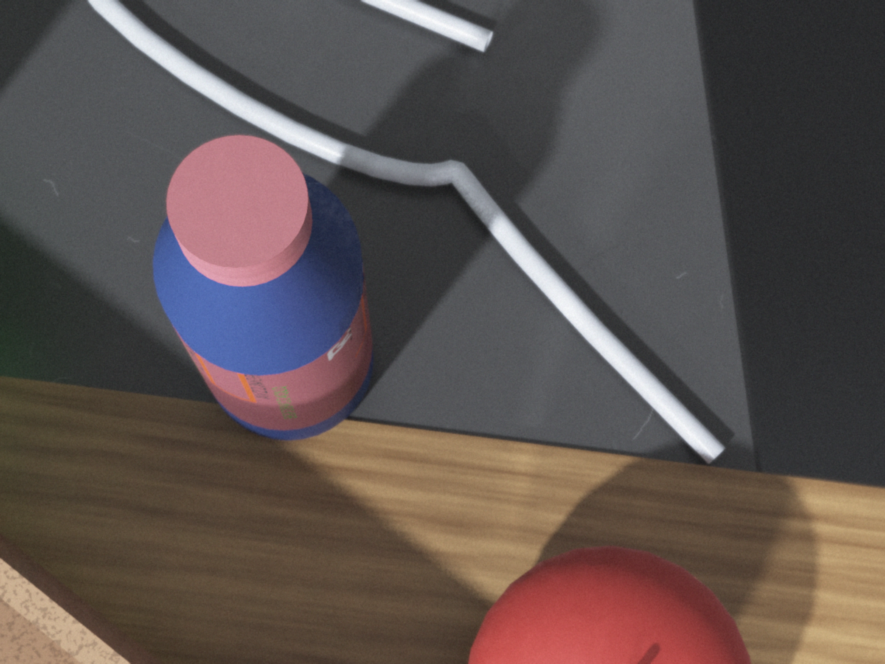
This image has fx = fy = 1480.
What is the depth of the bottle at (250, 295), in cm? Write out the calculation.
Real size ≈ 4.8 cm
Endpoints: (180, 337), (357, 233)
Size in the image = √((357 − 180)² + (337 − 233)²) = 205 px
Depth = focal length × real size ÷ size in the image = 1480 × 4.8 ÷ 205 = 34.7 cm
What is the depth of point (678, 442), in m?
0.44
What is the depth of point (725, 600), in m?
0.42
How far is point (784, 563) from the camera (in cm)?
42.7
